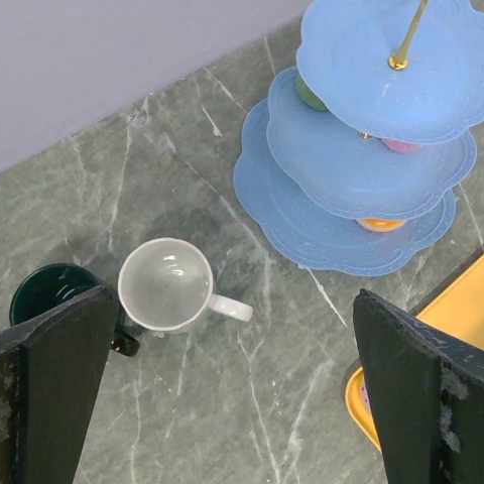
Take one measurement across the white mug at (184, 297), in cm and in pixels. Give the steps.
Physical size ≈ 8.7 cm
Opposite edges: (174, 239), (190, 329)
Size in pixels = √((190 − 174)² + (329 − 239)²) = 91 px
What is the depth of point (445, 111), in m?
0.32
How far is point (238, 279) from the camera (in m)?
0.50
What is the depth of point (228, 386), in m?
0.47
